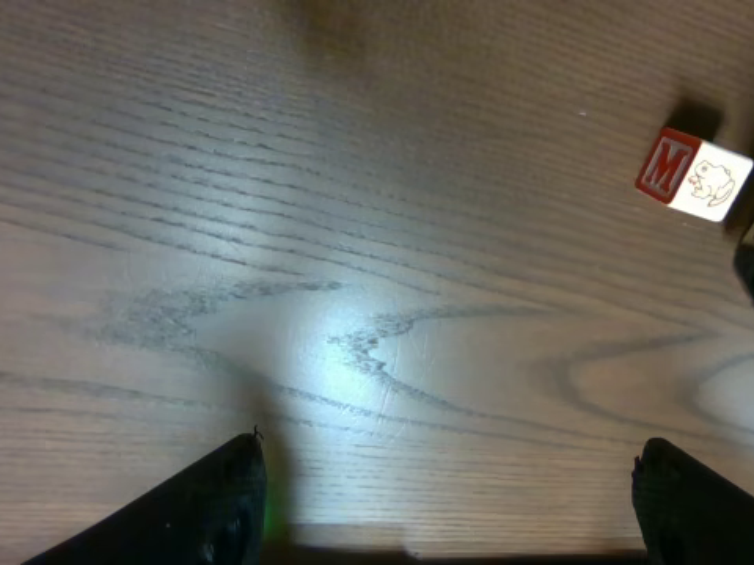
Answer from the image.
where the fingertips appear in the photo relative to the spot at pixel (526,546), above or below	Above.
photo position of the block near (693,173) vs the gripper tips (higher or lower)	Higher.
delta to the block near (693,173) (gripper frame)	10.2 cm to the right; 2.0 cm up; 14.1 cm forward.
